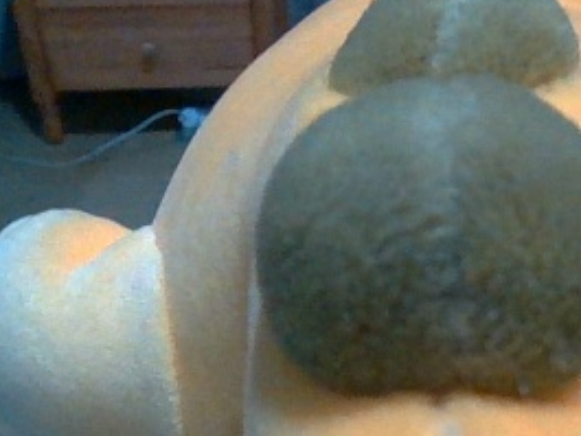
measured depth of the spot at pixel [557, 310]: 0.065 m
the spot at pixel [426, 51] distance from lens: 0.078 m
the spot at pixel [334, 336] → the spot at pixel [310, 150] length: 0.016 m
